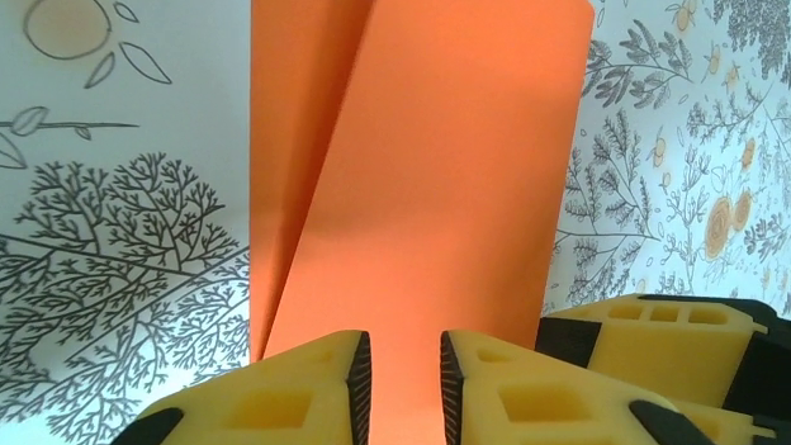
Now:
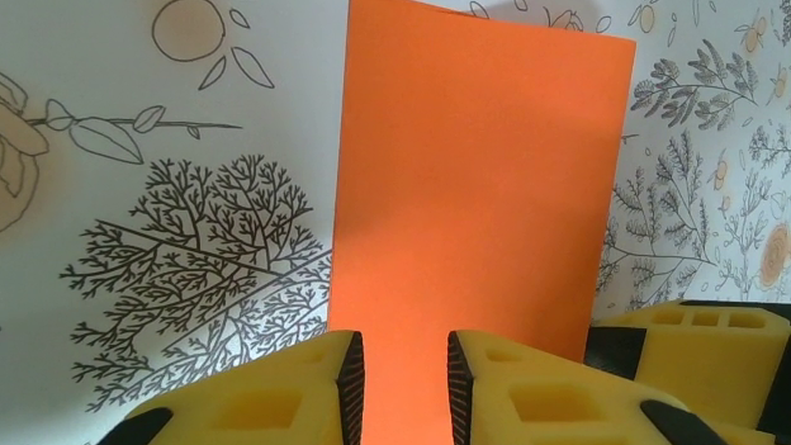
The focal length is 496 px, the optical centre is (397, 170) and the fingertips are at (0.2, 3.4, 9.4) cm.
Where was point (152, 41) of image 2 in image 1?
[26, 38]
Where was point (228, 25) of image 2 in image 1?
[114, 20]
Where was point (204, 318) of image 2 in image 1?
[111, 325]
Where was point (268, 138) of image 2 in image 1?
[168, 136]
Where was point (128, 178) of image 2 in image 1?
[10, 184]
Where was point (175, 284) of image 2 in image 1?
[74, 292]
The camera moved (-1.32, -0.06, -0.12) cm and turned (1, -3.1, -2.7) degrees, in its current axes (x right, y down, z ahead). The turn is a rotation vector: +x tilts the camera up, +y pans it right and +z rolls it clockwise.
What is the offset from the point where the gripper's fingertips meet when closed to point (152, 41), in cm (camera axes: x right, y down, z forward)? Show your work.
Match in image 1: (26, 38)
Lens distortion: small
With the camera's turn undone = (26, 38) rotated by (-1, 3.1, 2.7) degrees = (74, 36)
Shift in x = 74 - 152 = -78 px
Pixels from centre = 74 - 397 = -323 px
Depth = (focal length * move right - pixels from centre * move ahead) / shift = (496 * (-1.32) - (-323) * (-0.12)) / (-78) = (-654.72 - 38.76) / (-78) = -693.48 / (-78) = 8.9 cm
Right of the camera = (x - centre x) * depth / focal length = (152 - 397) * 8.9 / 496 = -4.4 cm
Down from the camera = (y - centre y) * depth / focal length = (41 - 170) * 8.9 / 496 = -2.3 cm
Offset = (right, down, depth) - fingertips = (-4.4, -2.3, 8.9) - (0.2, 3.4, 9.4) = (-4.6, -5.7, -0.5) cm
Would closing now pinch that exact spot? no
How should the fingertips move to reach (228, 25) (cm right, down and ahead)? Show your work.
Match in image 1: (114, 20)
Lens distortion: small
With the camera's turn undone = (114, 20) rotated by (-1, 3.1, 2.7) degrees = (157, 21)
Shift in x = 157 - 228 = -71 px
Pixels from centre = 157 - 397 = -240 px
Depth = (focal length * move right - pixels from centre * move ahead) / shift = (496 * (-1.32) - (-240) * (-0.12)) / (-71) = (-654.72 - 28.8) / (-71) = -683.52 / (-71) = 9.6 cm
Right of the camera = (x - centre x) * depth / focal length = (228 - 397) * 9.6 / 496 = -3.3 cm
Down from the camera = (y - centre y) * depth / focal length = (25 - 170) * 9.6 / 496 = -2.8 cm
Offset = (right, down, depth) - fingertips = (-3.3, -2.8, 9.6) - (0.2, 3.4, 9.4) = (-3.5, -6.2, 0.2) cm
Would closing now pinch that exact spot? no
